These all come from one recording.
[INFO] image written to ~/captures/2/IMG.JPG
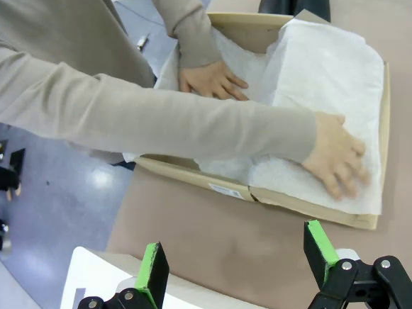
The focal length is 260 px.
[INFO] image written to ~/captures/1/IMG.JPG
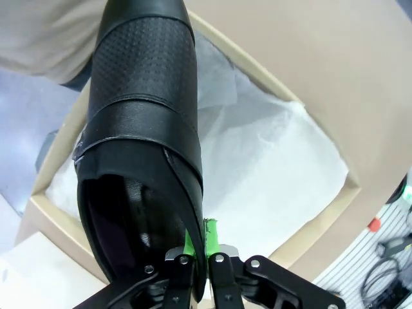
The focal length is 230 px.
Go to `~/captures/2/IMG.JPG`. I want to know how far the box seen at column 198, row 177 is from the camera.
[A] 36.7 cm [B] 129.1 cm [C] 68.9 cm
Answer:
A
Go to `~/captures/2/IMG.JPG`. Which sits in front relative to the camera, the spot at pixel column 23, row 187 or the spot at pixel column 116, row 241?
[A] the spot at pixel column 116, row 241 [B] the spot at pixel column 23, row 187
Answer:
A
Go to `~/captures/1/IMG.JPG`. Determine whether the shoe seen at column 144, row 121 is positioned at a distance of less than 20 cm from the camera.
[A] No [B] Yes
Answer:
B
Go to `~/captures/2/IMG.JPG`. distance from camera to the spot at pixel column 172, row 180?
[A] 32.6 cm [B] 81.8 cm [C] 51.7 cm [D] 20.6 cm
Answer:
C
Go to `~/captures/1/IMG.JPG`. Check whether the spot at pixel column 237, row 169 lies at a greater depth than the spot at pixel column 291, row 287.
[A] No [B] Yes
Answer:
B
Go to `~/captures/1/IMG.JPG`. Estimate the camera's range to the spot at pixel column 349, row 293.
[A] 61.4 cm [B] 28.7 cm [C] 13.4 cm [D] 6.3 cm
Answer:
A
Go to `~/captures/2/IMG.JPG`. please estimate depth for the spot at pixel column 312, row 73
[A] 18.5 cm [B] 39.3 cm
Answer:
B
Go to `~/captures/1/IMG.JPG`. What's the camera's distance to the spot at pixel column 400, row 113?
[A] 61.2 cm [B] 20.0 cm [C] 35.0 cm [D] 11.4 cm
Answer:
C
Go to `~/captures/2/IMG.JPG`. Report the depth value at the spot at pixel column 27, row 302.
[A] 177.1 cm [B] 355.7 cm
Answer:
A
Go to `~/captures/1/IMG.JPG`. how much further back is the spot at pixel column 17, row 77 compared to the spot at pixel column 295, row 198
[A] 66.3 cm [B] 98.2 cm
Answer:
B
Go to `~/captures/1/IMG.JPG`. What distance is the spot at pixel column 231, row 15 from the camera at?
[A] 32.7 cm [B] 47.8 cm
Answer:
A
